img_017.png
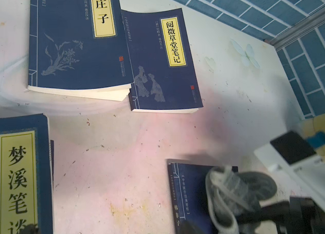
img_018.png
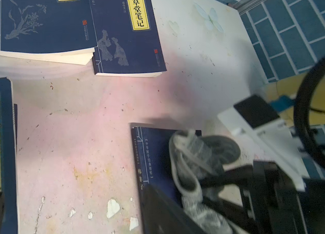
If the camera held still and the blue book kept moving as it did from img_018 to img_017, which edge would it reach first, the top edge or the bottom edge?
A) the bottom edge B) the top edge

A

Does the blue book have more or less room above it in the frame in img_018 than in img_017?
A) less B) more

A

